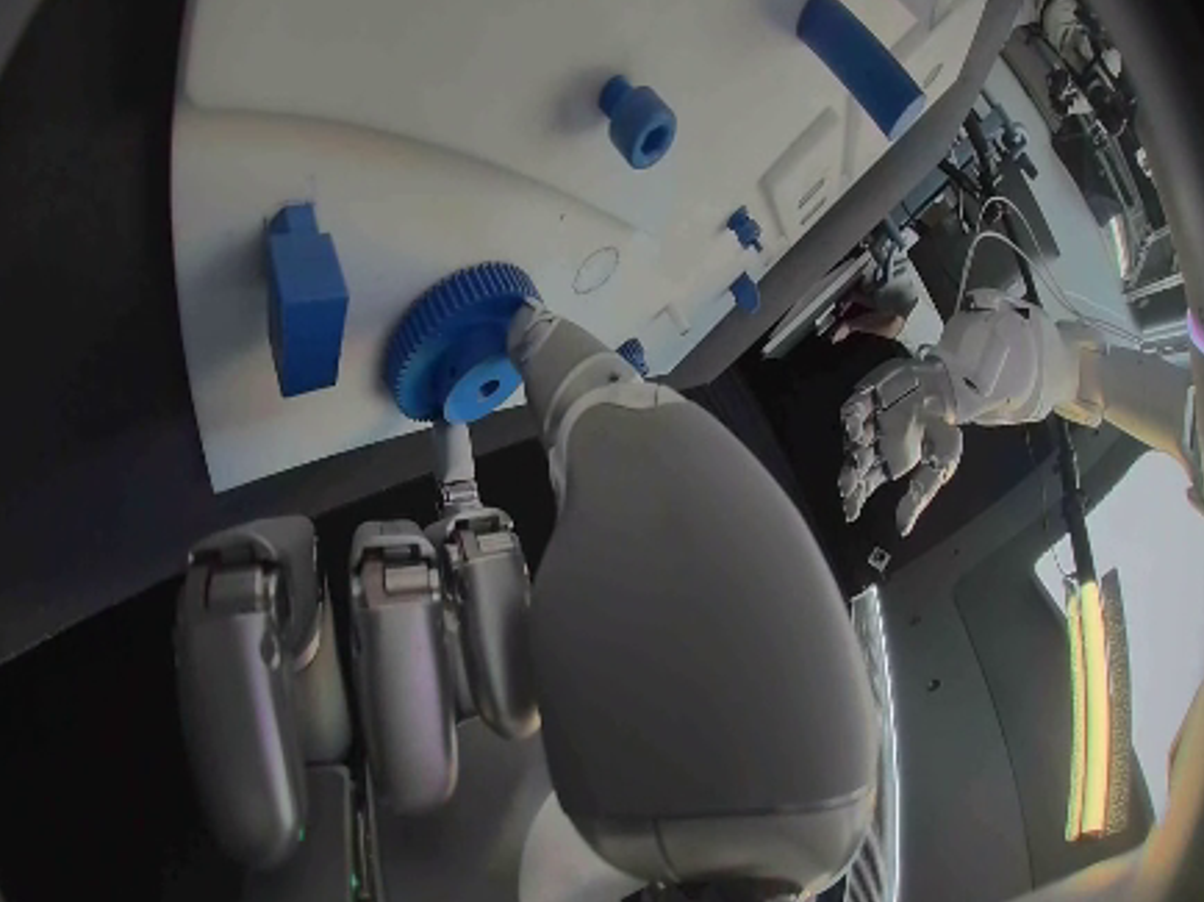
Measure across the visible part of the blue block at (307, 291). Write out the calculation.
True size ~ 3.1 cm
Opposite edges: (302, 203), (313, 388)
Size in pixels = sqrt((313 - 302)**2 + (388 - 203)**2) = 185 px
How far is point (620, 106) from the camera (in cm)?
6.2
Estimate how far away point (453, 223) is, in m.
0.089
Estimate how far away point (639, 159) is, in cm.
6.7
